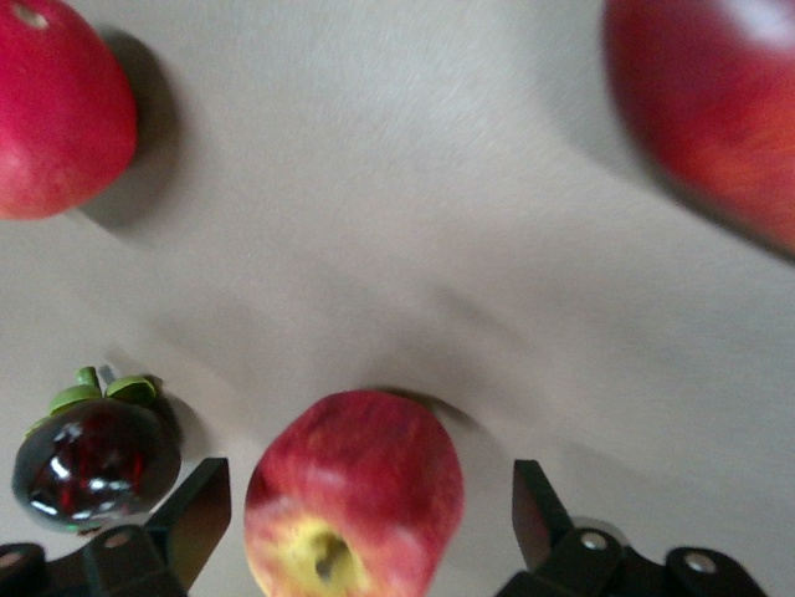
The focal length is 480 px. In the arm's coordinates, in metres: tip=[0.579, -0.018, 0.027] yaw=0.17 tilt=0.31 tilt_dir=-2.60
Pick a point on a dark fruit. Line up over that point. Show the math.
Dark fruit: at (93, 458)
Spot straight below the gripper: (371, 486)
Error right in the picture ~ -0.113 m
Error up in the picture ~ 0.000 m
Picture right, in the arm's axes = (cos(yaw), sin(yaw)) = (cos(0.17), sin(0.17)) = (0.986, 0.169)
Picture up, in the arm's axes = (-sin(yaw), cos(yaw)) = (-0.169, 0.986)
Move = error right * picture right + error up * picture up = -0.113 * (0.986, 0.169) + 0.000 * (-0.169, 0.986) = (-0.111, -0.019) m
Goal = tip + move = (0.579, -0.018) + (-0.111, -0.019) = (0.468, -0.037) m
Length of the move = sqrt((-0.111)**2 + (-0.019)**2) = 0.113 m
Lined up before moving (within 0.02 m)? 0.113 >= 0.02, so no
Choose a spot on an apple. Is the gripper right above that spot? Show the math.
Apple: at (354, 491)
Spot straight below the gripper: (371, 486)
Error right in the picture ~ 0.006 m, ignoring height (the point only appears left of the landing spot because of the viewpoint)
Error up in the picture ~ 0.017 m
Picture right, in the arm's axes = (cos(yaw), sin(yaw)) = (cos(0.17), sin(0.17)) = (0.986, 0.169)
Picture up, in the arm's axes = (-sin(yaw), cos(yaw)) = (-0.169, 0.986)
Move = error right * picture right + error up * picture up = 0.006 * (0.986, 0.169) + 0.017 * (-0.169, 0.986) = (0.003, 0.018) m
Goal = tip + move = (0.579, -0.018) + (0.003, 0.018) = (0.582, 0.000) m
Length of the move = sqrt(0.003**2 + 0.018**2) = 0.018 m
Lined up (within 0.02 m)? 0.018 < 0.02, so yes
